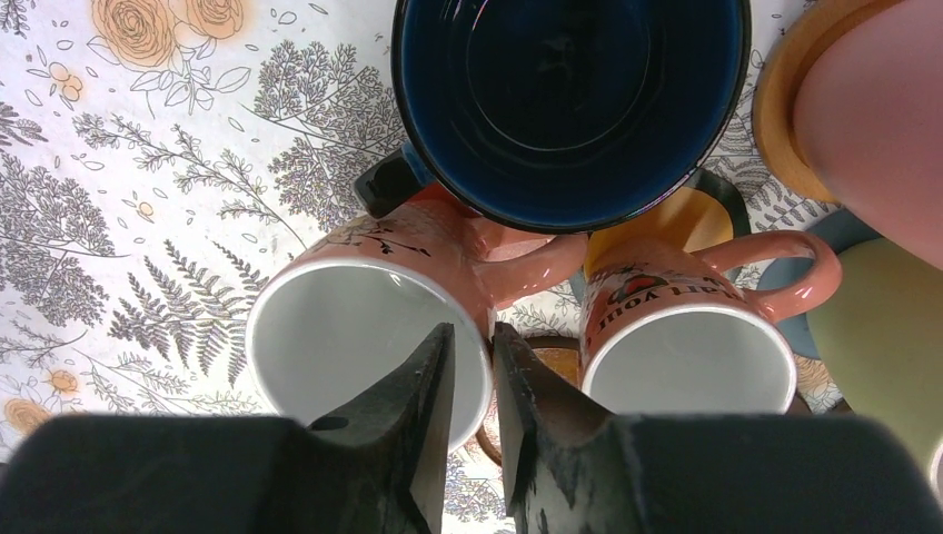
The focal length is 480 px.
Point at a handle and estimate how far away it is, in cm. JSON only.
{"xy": [397, 177], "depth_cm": 14.4}
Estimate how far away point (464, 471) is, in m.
0.314
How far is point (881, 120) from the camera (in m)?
0.132
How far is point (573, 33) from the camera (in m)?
0.191
